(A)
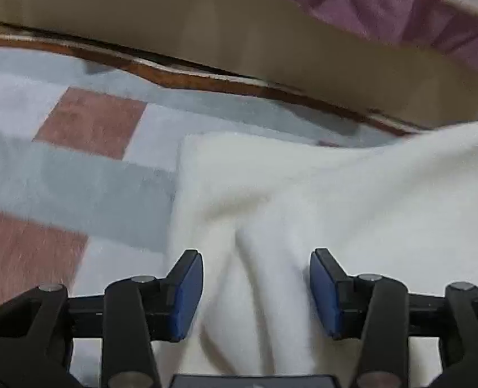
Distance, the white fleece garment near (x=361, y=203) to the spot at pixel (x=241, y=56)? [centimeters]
25 cm.
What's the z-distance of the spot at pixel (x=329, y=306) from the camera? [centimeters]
12 cm.
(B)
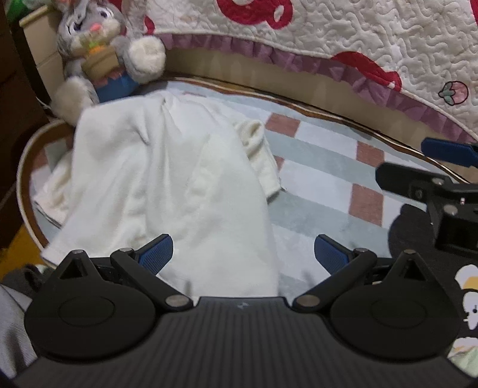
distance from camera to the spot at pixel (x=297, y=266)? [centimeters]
30 cm.
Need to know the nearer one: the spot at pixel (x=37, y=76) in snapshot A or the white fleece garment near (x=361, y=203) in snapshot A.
The white fleece garment near (x=361, y=203) in snapshot A.
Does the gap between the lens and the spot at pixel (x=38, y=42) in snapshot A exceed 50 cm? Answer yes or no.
No.
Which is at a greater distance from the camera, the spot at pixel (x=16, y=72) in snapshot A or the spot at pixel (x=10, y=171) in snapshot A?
The spot at pixel (x=16, y=72) in snapshot A.
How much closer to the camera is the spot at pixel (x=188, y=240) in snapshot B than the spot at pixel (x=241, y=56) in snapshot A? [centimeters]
11 cm.
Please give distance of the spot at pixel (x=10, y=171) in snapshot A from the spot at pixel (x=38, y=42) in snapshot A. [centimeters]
16 cm.
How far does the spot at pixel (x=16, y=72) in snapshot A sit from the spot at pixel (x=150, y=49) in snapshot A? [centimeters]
13 cm.
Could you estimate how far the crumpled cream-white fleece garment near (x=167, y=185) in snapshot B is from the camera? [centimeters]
28 cm.
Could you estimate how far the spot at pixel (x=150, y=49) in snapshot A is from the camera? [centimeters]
37 cm.
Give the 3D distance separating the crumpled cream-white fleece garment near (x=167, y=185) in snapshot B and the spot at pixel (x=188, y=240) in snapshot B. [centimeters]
8 cm.
